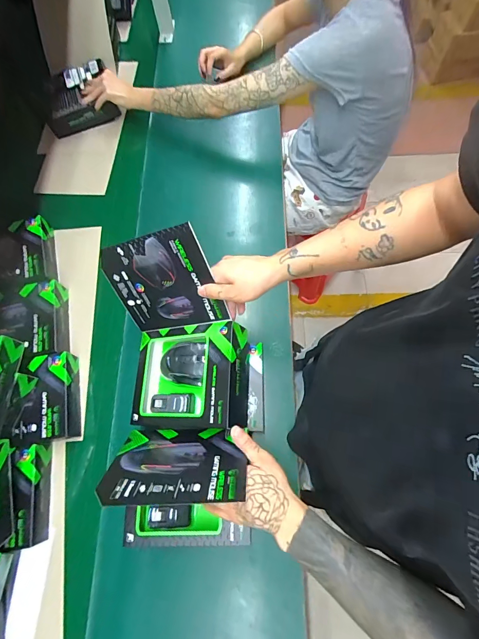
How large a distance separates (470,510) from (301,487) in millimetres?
445

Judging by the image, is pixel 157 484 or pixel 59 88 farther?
pixel 59 88

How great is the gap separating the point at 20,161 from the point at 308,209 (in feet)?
2.49

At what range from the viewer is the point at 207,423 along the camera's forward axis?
0.47m

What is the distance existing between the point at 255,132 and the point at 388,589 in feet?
2.94

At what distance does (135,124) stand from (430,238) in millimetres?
773

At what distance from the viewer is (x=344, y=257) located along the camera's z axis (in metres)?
0.43

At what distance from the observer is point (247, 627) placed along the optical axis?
0.51 m

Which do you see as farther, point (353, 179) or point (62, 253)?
point (353, 179)

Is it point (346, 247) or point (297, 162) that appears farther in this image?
point (297, 162)

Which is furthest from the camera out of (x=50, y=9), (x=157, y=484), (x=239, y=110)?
(x=50, y=9)

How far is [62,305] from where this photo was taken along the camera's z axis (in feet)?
2.31

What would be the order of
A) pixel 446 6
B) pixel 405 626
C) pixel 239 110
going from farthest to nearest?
pixel 446 6 → pixel 239 110 → pixel 405 626

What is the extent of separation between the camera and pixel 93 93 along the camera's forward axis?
0.81m

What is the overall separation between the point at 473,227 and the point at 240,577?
0.62 meters

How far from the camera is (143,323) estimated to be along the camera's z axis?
56.9cm

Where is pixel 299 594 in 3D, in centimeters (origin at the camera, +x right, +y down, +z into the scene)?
(9.7, 44.0, 52.8)

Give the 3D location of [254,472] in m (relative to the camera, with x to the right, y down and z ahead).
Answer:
(0.019, 0.198, 0.429)

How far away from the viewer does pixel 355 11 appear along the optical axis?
0.60 meters

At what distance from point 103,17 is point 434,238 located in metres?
1.00

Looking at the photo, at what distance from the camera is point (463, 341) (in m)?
0.22

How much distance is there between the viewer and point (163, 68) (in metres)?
1.01

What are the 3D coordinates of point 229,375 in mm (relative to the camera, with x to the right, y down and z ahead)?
(-14, 81, 478)
